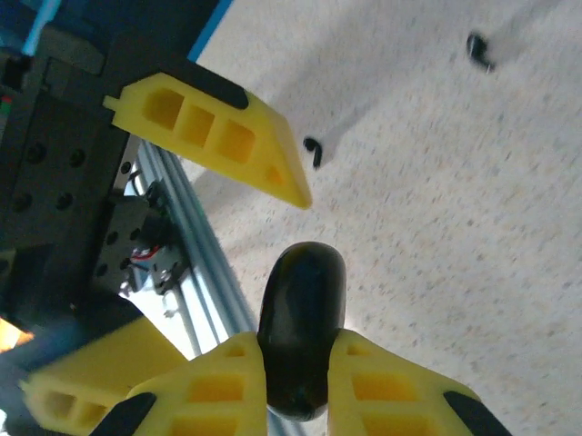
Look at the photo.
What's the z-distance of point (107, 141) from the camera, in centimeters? ~13 centimeters.
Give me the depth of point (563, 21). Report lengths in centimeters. ~23 centimeters.
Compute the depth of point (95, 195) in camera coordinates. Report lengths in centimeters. ~14 centimeters.
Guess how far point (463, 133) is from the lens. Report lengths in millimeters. ~253 millimeters.
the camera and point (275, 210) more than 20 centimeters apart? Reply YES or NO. YES.
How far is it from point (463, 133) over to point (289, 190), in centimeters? ~19 centimeters.
